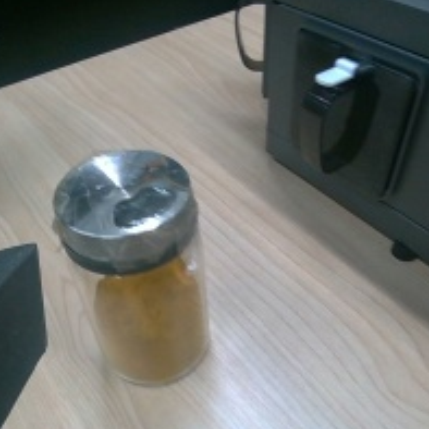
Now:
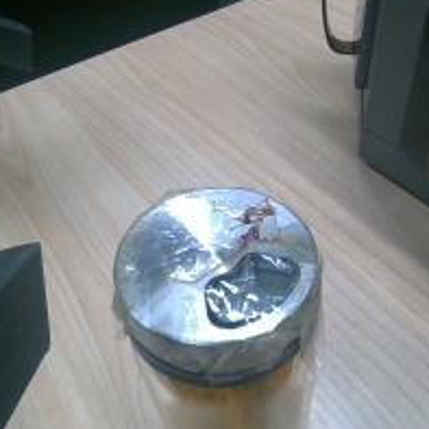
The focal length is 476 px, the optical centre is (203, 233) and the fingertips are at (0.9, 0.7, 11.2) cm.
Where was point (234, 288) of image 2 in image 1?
[132, 206]
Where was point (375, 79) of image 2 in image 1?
[271, 88]
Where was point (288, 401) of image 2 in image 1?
[182, 300]
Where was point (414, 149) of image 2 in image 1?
[294, 138]
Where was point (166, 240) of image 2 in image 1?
[91, 181]
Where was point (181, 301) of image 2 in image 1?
[98, 215]
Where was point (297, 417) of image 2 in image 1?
[192, 317]
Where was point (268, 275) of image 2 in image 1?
[156, 198]
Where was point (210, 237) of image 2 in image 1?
[120, 178]
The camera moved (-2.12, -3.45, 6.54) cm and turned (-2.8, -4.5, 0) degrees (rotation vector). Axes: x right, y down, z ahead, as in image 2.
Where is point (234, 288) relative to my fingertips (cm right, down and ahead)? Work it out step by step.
Same point in image 1: (132, 206)
Lens distortion: small
With the camera's turn undone = (132, 206) rotated by (2.8, 4.5, 0) degrees = (170, 183)
Disparity in y = 183 - 288 = -105 px
Pixels from centre = 183 - 233 = -50 px
Depth = (focal length × move down - pixels from centre × move ahead) / disparity = (476 × (-3.45) - (-50) × 6.54) / (-105) = (-1642.2 - (-327)) / (-105) = -1315.2 / (-105) = 12.5 cm
Right of the camera = (x - centre x) × depth / focal length = (234 - 203) × 12.5 / 476 = 0.8 cm
Down from the camera = (y - centre y) × depth / focal length = (288 - 233) × 12.5 / 476 = 1.4 cm
Offset = (right, down, depth) - fingertips = (0.8, 1.4, 12.5) - (0.9, 0.7, 11.2) = (-0.1, 0.7, 1.3) cm
Is that point where the fingertips would close? maybe
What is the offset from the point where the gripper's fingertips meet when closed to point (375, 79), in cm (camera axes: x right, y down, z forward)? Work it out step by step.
Same point in image 1: (271, 88)
Lens distortion: small
With the camera's turn undone = (271, 88) rotated by (2.8, 4.5, 0) degrees = (311, 60)
Disparity in x = 311 - 375 = -64 px
Pixels from centre = 311 - 203 = 108 px
Depth = (focal length × move right - pixels from centre × move ahead) / disparity = (476 × (-2.12) - 108 × 6.54) / (-64) = (-1009.12 - 706.32) / (-64) = -1715.44 / (-64) = 26.8 cm
Right of the camera = (x - centre x) × depth / focal length = (375 - 203) × 26.8 / 476 = 9.7 cm
Down from the camera = (y - centre y) × depth / focal length = (79 - 233) × 26.8 / 476 = -8.7 cm
Offset = (right, down, depth) - fingertips = (9.7, -8.7, 26.8) - (0.9, 0.7, 11.2) = (8.8, -9.4, 15.6) cm
Is that point where the fingertips would close? no
